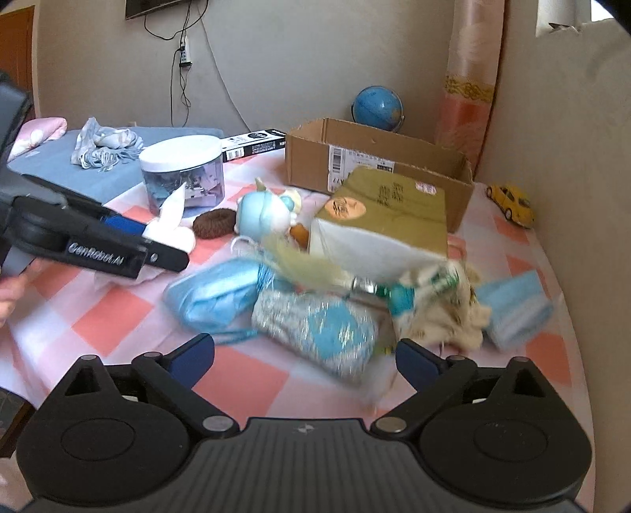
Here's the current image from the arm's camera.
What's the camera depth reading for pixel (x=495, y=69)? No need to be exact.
0.58m
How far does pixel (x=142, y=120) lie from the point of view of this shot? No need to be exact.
1.58m
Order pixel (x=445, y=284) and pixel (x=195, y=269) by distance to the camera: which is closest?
pixel (x=445, y=284)
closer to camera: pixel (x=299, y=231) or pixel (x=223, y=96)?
pixel (x=299, y=231)
